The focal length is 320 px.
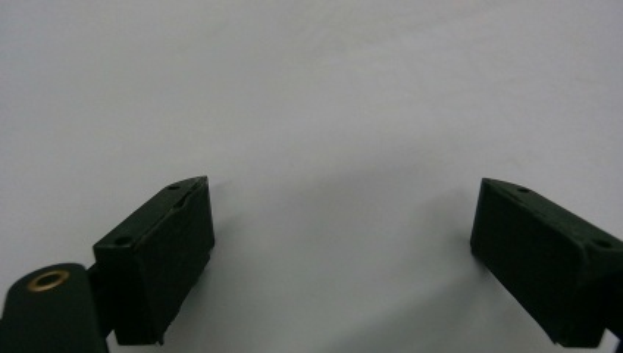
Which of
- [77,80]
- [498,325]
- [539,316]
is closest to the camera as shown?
[539,316]

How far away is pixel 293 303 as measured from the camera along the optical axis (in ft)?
0.321

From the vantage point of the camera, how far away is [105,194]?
11.6 centimetres

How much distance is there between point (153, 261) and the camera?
0.064m

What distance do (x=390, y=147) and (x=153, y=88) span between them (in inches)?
4.12

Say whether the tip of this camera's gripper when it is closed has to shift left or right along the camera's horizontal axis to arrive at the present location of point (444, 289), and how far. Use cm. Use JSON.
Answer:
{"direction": "right", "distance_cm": 3.2}

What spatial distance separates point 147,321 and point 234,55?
0.121m

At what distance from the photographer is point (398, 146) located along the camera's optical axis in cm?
12.4

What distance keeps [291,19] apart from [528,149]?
122mm

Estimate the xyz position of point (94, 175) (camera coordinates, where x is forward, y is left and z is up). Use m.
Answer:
(0.120, 0.082, 0.000)

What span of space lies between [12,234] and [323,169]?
111 millimetres

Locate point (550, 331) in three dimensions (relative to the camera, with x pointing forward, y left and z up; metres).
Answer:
(0.066, -0.050, -0.032)

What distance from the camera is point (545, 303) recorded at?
67 millimetres

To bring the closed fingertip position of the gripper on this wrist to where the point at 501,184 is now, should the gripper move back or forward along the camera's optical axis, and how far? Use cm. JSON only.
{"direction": "back", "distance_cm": 2.9}

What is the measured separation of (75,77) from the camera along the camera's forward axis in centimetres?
14.3

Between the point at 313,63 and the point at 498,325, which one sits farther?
the point at 313,63

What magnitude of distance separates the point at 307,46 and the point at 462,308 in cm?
12.5

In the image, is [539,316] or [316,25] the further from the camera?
[316,25]

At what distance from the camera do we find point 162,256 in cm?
6.7

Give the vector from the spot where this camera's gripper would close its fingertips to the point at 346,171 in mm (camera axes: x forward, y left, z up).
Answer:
(6, -3, 10)

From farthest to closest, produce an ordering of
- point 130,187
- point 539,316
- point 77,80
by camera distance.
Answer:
point 77,80 → point 130,187 → point 539,316

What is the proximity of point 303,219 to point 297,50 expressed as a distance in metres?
0.084

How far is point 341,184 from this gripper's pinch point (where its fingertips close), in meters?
0.006

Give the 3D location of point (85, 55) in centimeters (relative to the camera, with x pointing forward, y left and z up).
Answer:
(15.0, 10.7, 5.8)

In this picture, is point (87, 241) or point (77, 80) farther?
point (77, 80)

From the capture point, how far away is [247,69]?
0.472 ft

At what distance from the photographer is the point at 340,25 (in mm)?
158
